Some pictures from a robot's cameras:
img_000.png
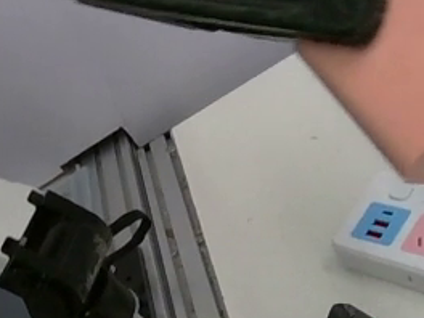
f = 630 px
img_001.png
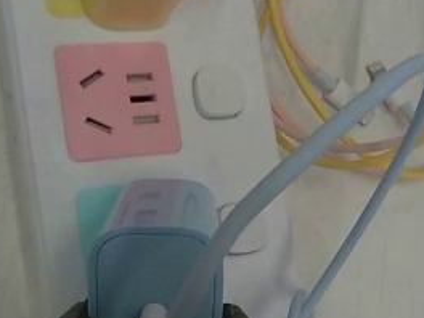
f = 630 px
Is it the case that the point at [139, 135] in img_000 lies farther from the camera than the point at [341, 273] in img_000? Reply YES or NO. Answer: YES
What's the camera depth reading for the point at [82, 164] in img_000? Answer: 31.9 inches
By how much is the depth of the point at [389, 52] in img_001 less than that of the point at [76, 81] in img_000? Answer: 19.5 inches
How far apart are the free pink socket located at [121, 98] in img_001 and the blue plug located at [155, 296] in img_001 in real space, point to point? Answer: 2.7 inches
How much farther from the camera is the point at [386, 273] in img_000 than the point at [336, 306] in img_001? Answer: 8.7 inches
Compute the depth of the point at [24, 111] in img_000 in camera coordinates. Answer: 30.0 inches
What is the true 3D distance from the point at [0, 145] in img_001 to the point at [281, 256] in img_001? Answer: 3.9 inches
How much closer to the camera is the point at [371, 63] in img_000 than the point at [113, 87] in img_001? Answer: 1.9 inches
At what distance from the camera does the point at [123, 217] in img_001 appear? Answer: 5.4 inches
